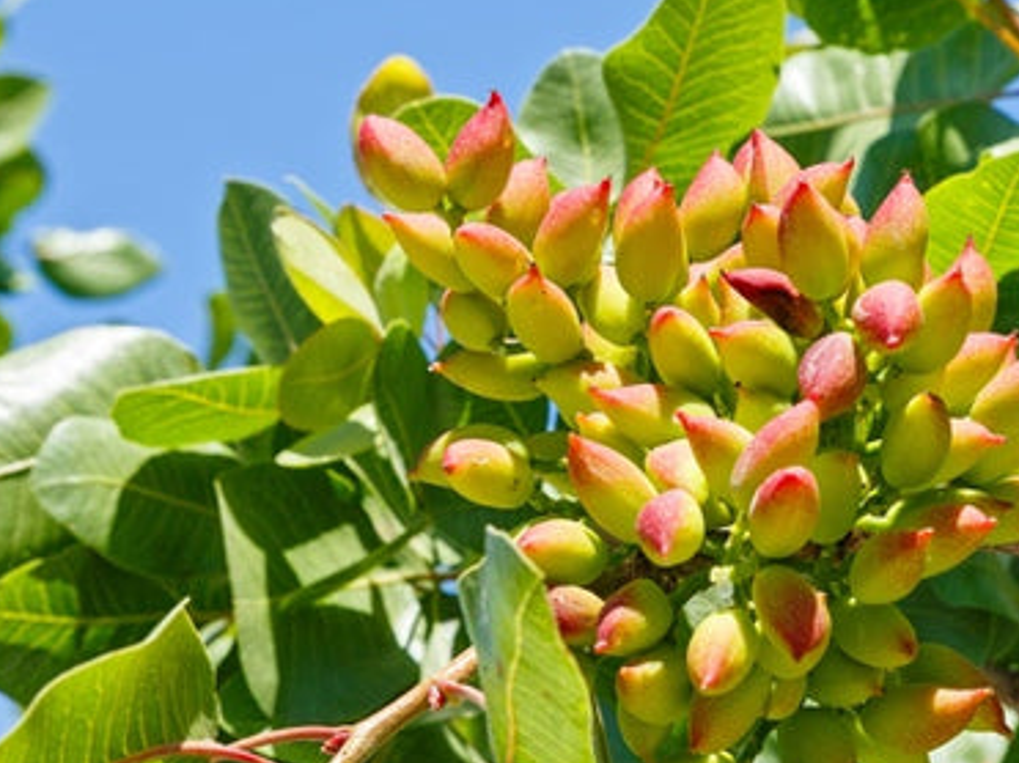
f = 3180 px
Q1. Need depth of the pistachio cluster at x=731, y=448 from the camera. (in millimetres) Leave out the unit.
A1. 511

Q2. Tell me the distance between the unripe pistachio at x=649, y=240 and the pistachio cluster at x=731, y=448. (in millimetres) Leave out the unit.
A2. 50

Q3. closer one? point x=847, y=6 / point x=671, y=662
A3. point x=671, y=662

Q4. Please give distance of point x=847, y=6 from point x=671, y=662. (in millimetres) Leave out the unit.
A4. 242

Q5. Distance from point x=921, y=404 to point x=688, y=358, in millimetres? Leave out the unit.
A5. 44

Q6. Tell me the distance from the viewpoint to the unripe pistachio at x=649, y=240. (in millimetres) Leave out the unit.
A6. 543

